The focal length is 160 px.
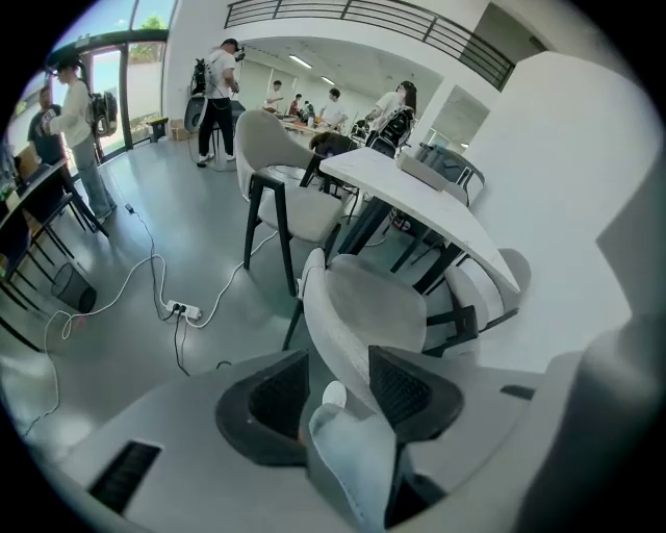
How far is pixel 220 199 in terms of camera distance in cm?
115.2

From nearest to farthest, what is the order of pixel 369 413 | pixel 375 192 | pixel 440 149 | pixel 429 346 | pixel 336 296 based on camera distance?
1. pixel 375 192
2. pixel 336 296
3. pixel 369 413
4. pixel 429 346
5. pixel 440 149

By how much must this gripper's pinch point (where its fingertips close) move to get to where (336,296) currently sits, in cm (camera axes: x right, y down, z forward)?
(-0.3, 2.7, 37.4)

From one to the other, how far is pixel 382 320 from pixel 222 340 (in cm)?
73.7

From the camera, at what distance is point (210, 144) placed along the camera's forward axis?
1.429 meters

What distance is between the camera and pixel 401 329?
19.38 inches

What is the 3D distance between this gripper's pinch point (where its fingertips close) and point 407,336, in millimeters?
475

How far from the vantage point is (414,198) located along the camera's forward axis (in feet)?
1.206

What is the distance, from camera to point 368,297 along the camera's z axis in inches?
20.42

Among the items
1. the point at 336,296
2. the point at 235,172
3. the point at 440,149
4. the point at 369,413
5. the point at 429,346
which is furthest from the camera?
the point at 235,172

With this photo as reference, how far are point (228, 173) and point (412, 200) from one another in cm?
200.8

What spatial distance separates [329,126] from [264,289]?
3.779 metres

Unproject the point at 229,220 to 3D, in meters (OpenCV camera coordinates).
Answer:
(-0.817, -0.389, 1.056)

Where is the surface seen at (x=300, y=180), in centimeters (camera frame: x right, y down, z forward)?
(-43.1, -111.1, 176.9)

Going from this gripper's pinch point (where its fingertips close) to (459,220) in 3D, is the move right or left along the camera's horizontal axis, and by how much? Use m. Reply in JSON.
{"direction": "right", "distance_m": 0.417}

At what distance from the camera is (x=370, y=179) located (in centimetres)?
33.0

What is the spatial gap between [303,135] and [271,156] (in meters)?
3.170

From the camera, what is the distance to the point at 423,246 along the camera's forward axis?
1759mm

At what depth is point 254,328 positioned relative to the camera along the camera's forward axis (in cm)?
72.1

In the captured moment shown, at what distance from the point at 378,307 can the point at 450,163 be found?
1.707 metres

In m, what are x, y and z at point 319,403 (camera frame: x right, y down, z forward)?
(-0.072, 0.634, 0.615)

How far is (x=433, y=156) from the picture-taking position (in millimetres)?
1303

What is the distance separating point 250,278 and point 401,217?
1708mm

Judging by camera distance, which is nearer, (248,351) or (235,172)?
(248,351)

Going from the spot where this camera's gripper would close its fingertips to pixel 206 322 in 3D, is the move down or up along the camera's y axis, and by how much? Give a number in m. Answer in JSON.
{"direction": "down", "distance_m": 0.210}

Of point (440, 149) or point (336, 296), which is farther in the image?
point (440, 149)

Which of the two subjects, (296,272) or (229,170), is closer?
(296,272)
